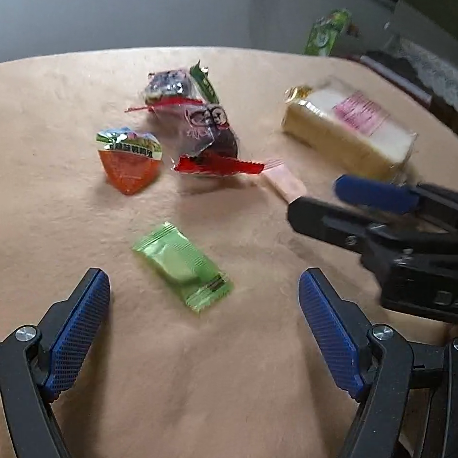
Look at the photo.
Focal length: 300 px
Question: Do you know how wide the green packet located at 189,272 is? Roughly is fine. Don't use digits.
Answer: two centimetres

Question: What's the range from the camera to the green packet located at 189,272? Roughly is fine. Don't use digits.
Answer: thirteen centimetres

